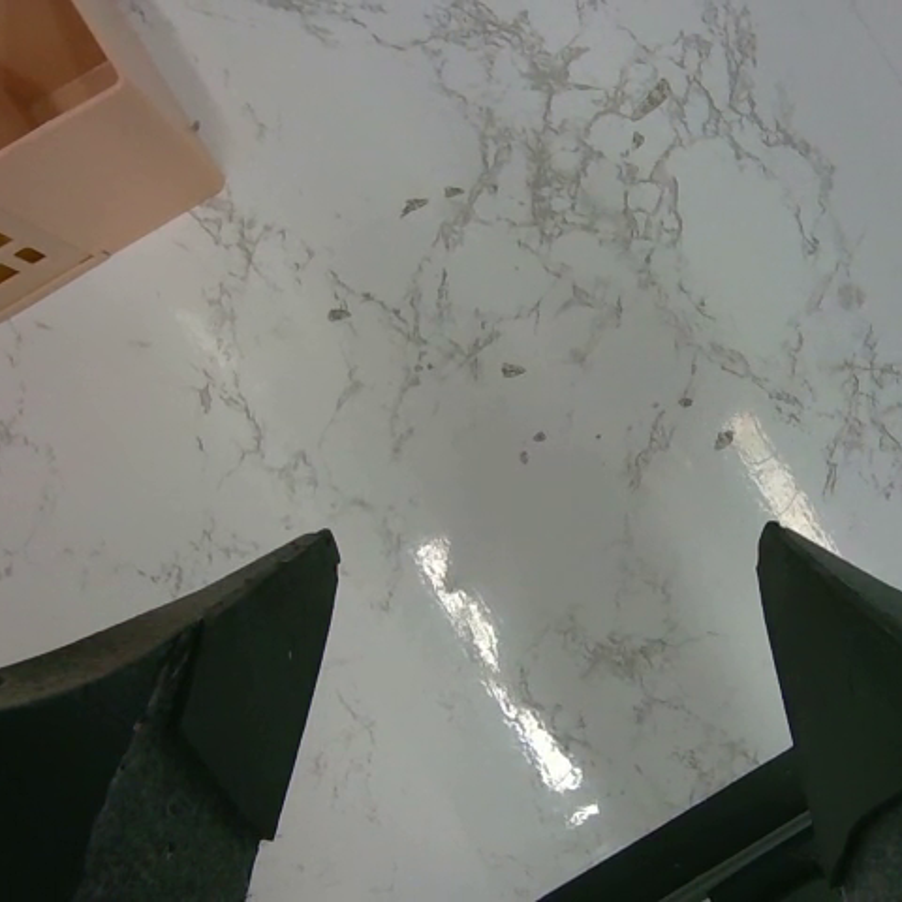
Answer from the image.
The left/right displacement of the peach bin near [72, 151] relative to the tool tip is 0.18m left.
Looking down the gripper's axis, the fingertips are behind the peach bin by 0.18m.
